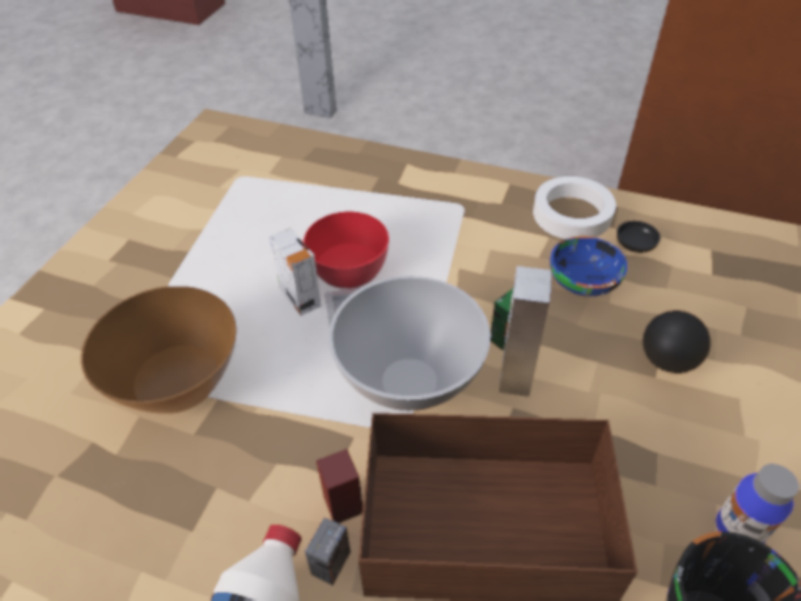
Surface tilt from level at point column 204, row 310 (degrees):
66
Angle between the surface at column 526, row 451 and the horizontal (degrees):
90
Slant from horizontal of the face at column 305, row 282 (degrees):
90
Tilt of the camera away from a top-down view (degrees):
43
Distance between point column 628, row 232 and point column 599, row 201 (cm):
6.0
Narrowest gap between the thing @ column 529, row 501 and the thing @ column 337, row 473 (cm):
0.6
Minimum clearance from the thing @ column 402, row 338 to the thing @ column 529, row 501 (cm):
1.1
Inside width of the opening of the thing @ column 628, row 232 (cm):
4.9
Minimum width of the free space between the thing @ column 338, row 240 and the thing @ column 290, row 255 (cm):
1.0
